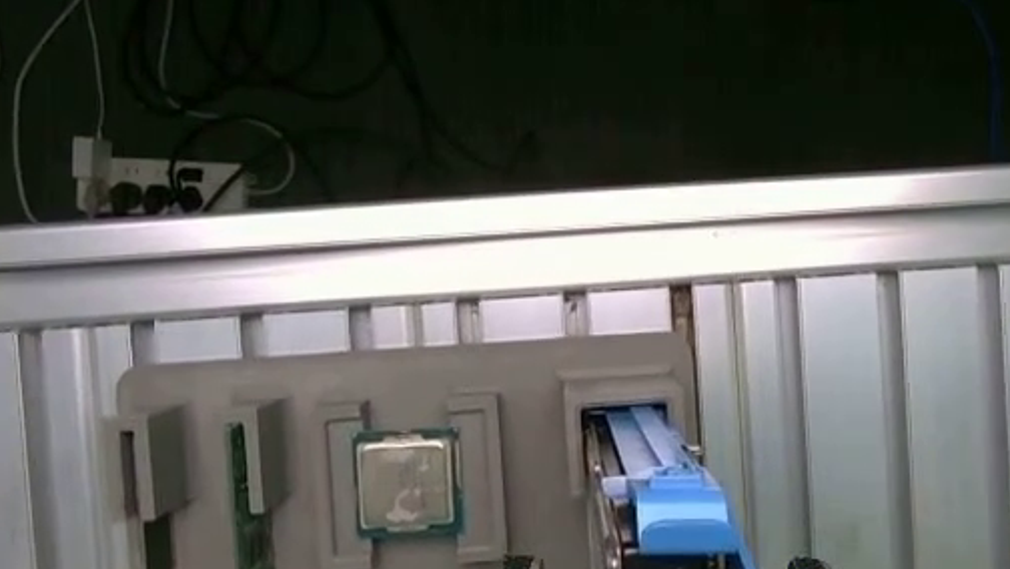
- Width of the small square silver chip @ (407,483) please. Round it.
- 3 centimeters
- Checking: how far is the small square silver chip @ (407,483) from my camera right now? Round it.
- 27 centimeters
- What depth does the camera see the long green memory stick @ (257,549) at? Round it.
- 27 centimeters
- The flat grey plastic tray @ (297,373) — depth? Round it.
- 28 centimeters
